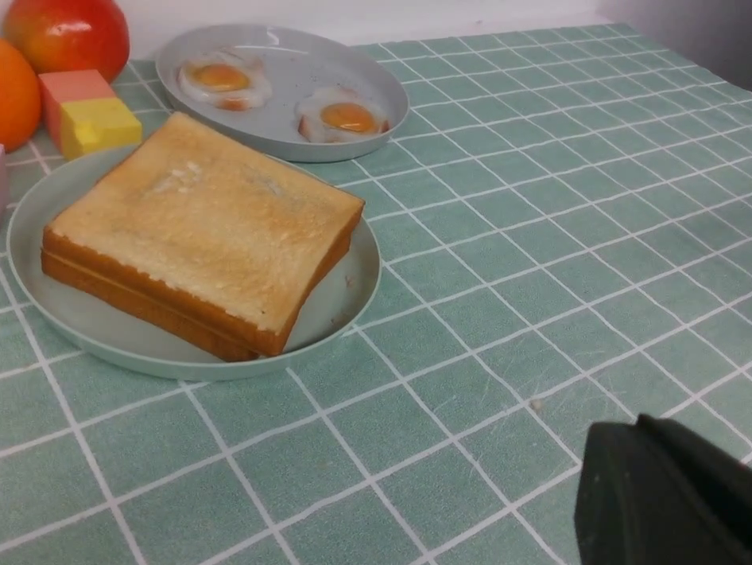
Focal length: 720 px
Would you need to add to the sandwich's x-coordinate to reach the centre's x?
Yes.
Which border of the frame, left or right, lies nearest the plate at x=103, y=331?
Left.
If the robot turns its camera a little to the left, does the sandwich move toward the middle of the view?
Yes.
